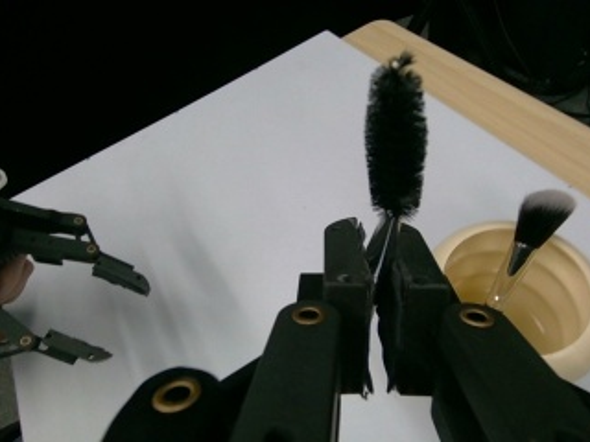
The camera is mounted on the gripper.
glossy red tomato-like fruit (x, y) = can't see any glossy red tomato-like fruit
